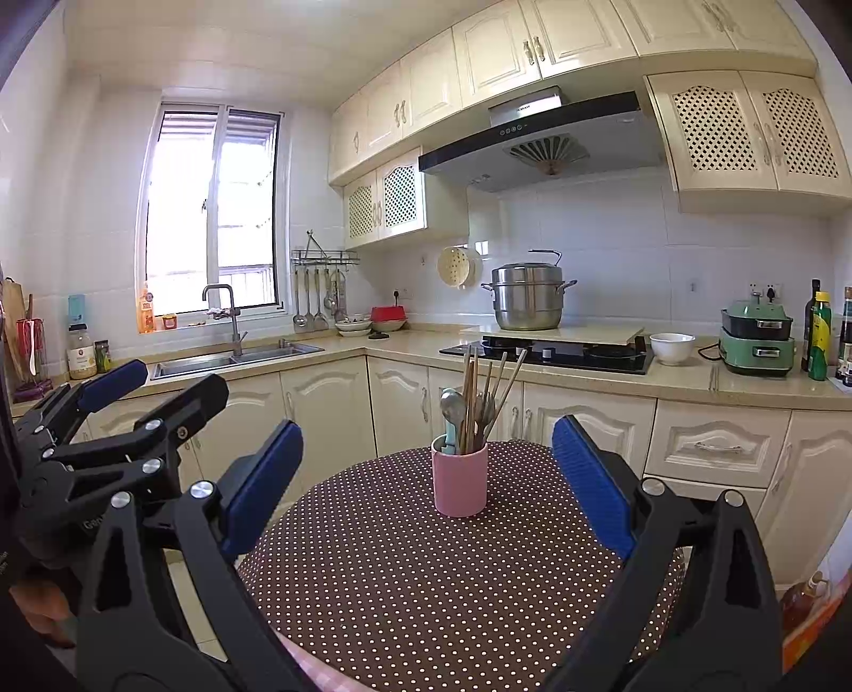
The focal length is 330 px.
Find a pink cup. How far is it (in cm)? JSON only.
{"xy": [459, 479], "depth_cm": 40.7}
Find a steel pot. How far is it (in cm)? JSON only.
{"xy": [527, 291], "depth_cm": 107.6}
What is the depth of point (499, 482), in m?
0.524
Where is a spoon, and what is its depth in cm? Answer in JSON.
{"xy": [300, 320], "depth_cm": 174.6}
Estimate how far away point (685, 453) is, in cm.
55.4
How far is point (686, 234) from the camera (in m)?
0.875
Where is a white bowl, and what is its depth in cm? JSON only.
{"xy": [672, 349], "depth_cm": 70.5}
